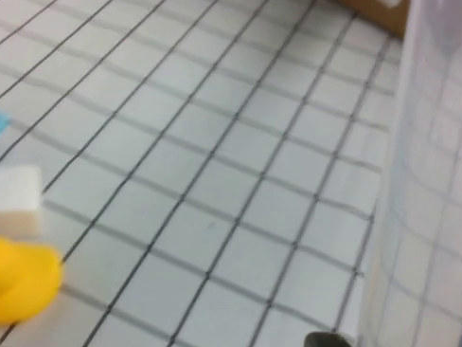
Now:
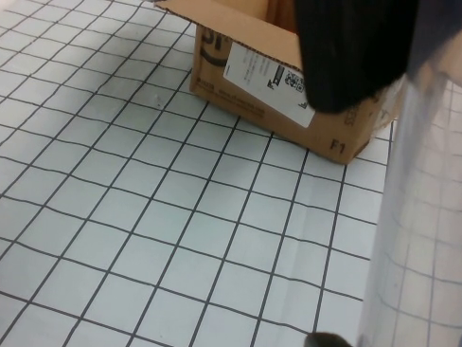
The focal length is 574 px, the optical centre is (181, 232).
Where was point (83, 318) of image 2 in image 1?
[132, 176]
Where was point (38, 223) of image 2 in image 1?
[91, 80]
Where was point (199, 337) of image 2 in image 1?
[249, 210]
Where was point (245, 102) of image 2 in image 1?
out of view
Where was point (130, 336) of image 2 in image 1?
[177, 200]
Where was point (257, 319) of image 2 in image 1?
[313, 200]
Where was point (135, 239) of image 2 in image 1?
[192, 108]
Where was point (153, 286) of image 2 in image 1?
[206, 155]
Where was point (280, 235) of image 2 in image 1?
[348, 120]
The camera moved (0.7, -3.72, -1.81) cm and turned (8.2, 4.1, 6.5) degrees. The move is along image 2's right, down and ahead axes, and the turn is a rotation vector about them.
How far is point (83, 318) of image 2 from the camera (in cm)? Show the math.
Match in image 1: (132, 176)
Lens distortion: small
With the camera's turn undone = (132, 176) rotated by (-8.2, -4.1, -6.5) degrees = (89, 266)
Disparity in y = 266 - 318 = -52 px
Pixels from centre = 266 - 232 = 34 px
Depth = (focal length * move down - pixels from centre * move ahead) / disparity = (574 * (-3.72) - 34 * (-1.81)) / (-52) = (-2135.28 - (-61.54)) / (-52) = -2073.74 / (-52) = 39.9 cm
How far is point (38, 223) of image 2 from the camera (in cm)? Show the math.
Match in image 1: (91, 80)
Lens distortion: small
With the camera's turn undone = (91, 80) rotated by (-8.2, -4.1, -6.5) degrees = (39, 177)
Disparity in y = 177 - 223 = -46 px
Pixels from centre = 177 - 232 = -55 px
Depth = (focal length * move down - pixels from centre * move ahead) / disparity = (574 * (-3.72) - (-55) * (-1.81)) / (-46) = (-2135.28 - 99.55) / (-46) = -2234.83 / (-46) = 48.6 cm
